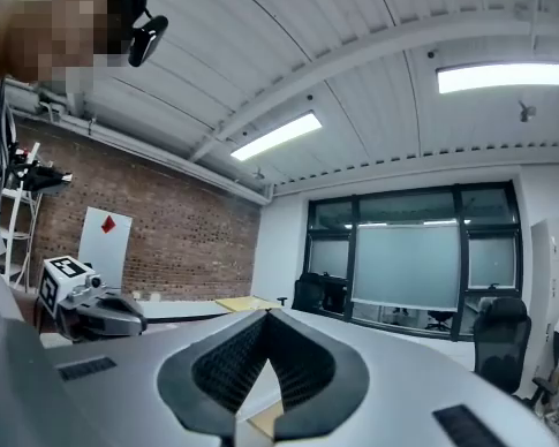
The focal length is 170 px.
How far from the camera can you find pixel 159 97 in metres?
1.535

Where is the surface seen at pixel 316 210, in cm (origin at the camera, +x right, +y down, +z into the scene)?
(80.2, -28.6, 377.1)

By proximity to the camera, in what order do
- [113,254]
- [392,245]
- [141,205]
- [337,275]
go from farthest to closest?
[337,275] > [392,245] > [141,205] > [113,254]

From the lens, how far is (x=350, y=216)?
3.231 m

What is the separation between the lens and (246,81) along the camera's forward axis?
1438 millimetres

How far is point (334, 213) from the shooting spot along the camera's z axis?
3.484 m

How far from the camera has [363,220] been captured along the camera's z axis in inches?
124.34

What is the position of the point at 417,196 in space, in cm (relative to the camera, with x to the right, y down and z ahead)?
(232.0, -45.1, 252.5)

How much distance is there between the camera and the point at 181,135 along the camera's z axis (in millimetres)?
2255

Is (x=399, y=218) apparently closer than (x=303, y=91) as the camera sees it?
No

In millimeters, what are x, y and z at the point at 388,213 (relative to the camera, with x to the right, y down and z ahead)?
(1943, -173, 2854)

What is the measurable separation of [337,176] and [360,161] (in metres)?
0.518

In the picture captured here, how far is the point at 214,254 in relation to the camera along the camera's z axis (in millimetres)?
3190

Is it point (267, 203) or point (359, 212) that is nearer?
point (359, 212)

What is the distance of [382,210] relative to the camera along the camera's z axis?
9.720 feet

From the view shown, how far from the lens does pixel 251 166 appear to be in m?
3.155

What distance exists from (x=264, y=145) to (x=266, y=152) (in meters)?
0.803

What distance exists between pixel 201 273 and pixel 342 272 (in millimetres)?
2563

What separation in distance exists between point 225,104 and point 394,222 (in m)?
3.028

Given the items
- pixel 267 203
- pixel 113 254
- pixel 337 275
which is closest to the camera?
pixel 113 254

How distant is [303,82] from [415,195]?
2.527 meters

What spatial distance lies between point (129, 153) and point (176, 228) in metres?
1.436

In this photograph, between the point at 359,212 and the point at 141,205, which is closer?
the point at 141,205
